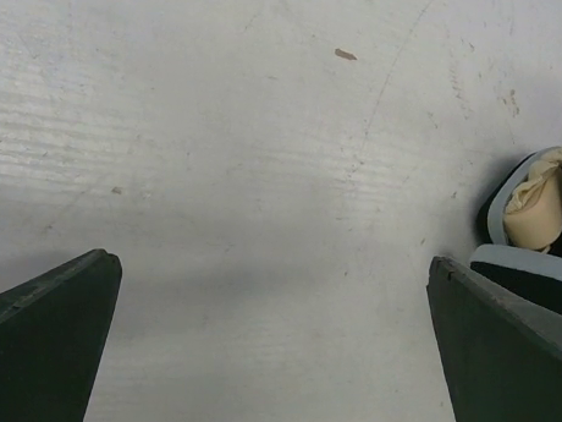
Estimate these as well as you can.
To reach the shoe near 556,204, the hand has to go right.
The gripper's remaining advance to be level with the shoe near 556,204 is 3.6 in.
